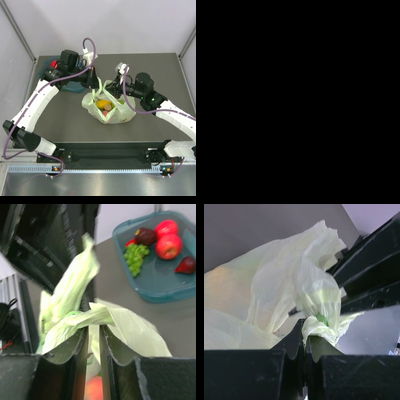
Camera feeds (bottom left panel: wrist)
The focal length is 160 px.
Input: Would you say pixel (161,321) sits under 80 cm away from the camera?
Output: Yes
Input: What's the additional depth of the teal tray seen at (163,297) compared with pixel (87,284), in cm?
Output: Approx. 27.1 cm
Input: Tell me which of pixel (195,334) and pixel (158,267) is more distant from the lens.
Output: Pixel (158,267)
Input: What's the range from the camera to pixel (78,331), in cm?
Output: Approx. 12.0 cm
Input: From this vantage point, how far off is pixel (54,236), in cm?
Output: Approx. 10.9 cm
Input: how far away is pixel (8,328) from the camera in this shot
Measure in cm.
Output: Approx. 47.1 cm
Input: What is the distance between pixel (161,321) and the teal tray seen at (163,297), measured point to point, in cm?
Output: Approx. 8.4 cm
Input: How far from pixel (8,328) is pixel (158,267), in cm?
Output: Approx. 51.8 cm
